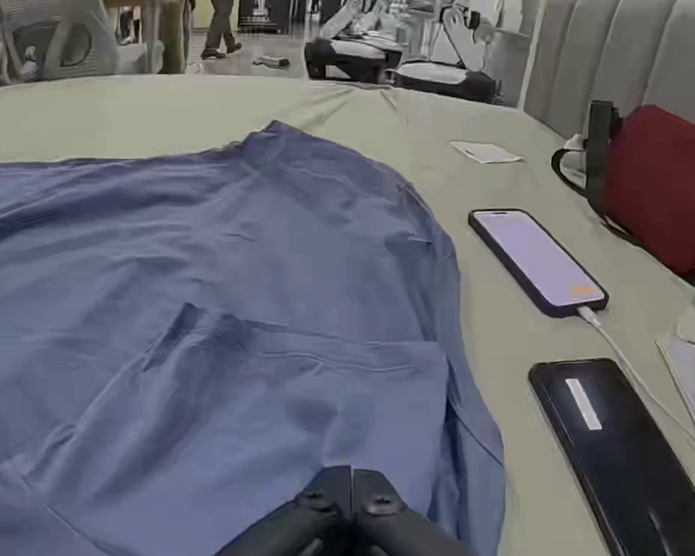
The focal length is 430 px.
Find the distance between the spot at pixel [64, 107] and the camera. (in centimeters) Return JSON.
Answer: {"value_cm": 69.2}
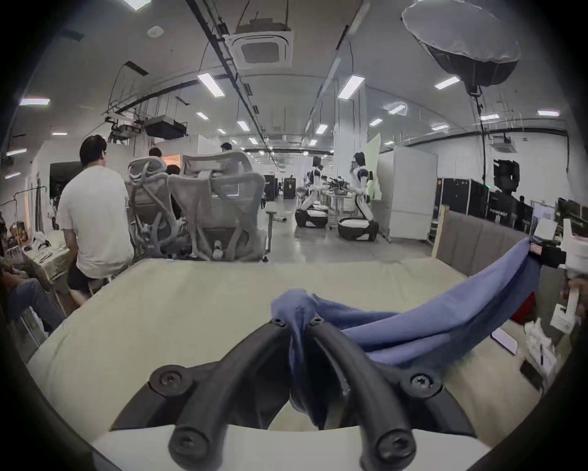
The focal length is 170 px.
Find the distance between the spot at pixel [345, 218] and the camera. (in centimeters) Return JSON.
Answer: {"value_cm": 301.3}
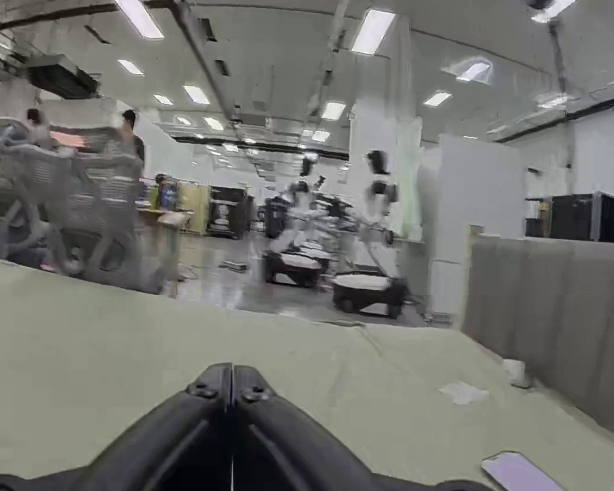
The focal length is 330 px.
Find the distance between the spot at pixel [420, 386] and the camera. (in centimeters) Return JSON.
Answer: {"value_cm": 67.7}
